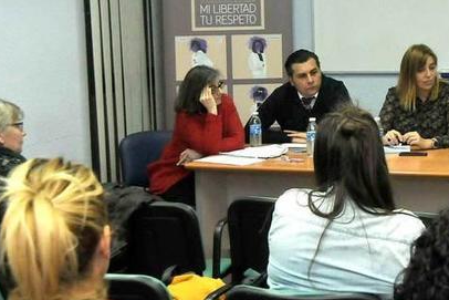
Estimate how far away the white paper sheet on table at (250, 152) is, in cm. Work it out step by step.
Opposite edges: (220, 153), (287, 147)
Actual size ≈ 37.3 cm
Apparent size = √((287 − 220)² + (153 − 147)²) = 67 px
Focal length ≈ 830 px
Distance from the camera = focal length × actual size ÷ apparent size = 830 × 37.3 ÷ 67 = 462.1 cm
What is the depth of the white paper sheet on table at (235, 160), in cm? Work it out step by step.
Opposite edges: (197, 160), (264, 160)
Actual size ≈ 35.0 cm
Apparent size = 264 − 197 = 67 px
Distance from the camera = focal length × actual size ÷ apparent size = 830 × 35.0 ÷ 67 = 433.6 cm
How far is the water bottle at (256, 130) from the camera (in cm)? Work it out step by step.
Opposite edges: (254, 110), (256, 146)
Actual size ≈ 21.4 cm
Apparent size = √((256 − 254)² + (146 − 110)²) = 36 px
Distance from the camera = focal length × actual size ÷ apparent size = 830 × 21.4 ÷ 36 = 493.4 cm
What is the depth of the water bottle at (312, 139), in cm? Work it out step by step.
Opposite edges: (312, 117), (308, 155)
Actual size ≈ 21.1 cm
Apparent size = √((312 − 308)² + (155 − 117)²) = 38 px
Distance from the camera = focal length × actual size ÷ apparent size = 830 × 21.1 ÷ 38 = 460.9 cm
